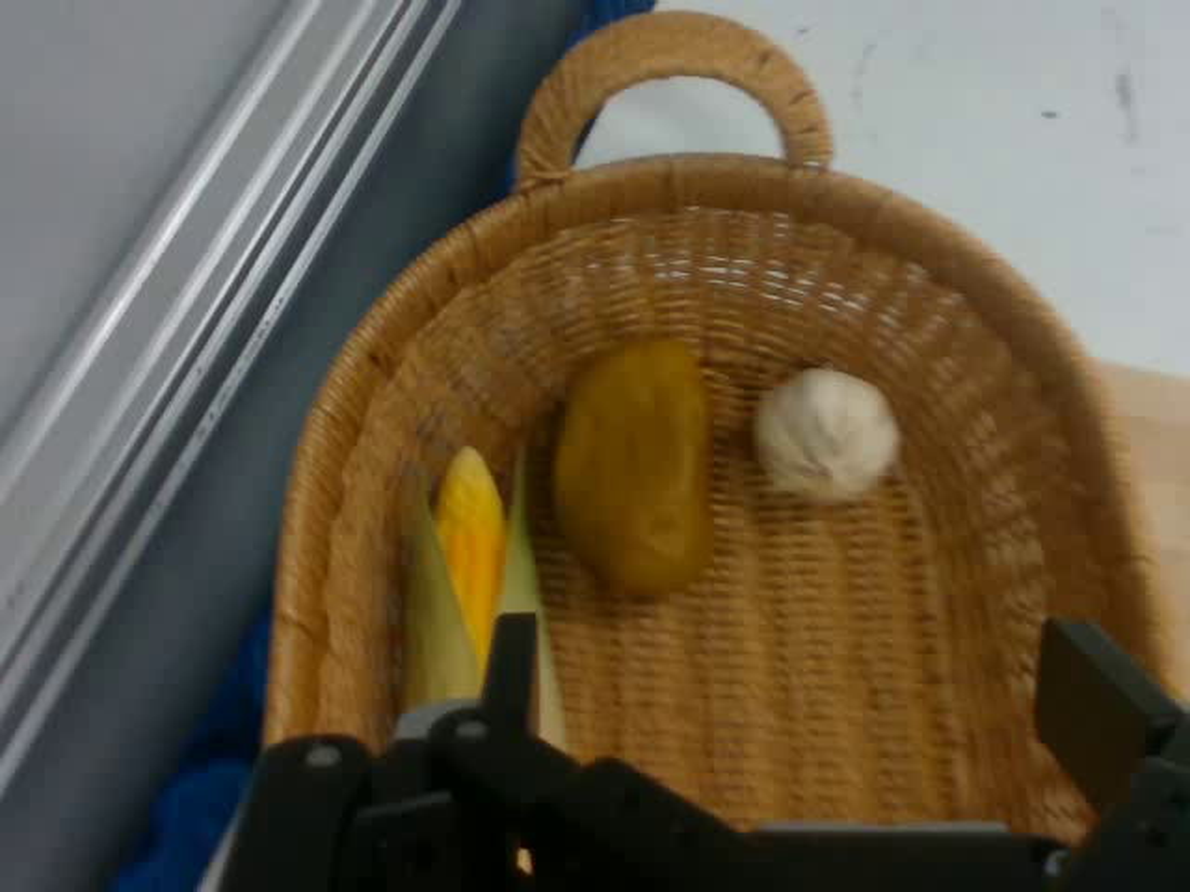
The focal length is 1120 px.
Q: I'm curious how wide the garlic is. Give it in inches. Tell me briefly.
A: The real-world width of the garlic is close to 2 inches.
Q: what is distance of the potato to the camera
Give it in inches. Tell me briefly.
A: From the lens, the potato is about 15 inches away.
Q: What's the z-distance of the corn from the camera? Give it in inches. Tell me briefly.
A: Measured from the camera, the corn is 15 inches away.
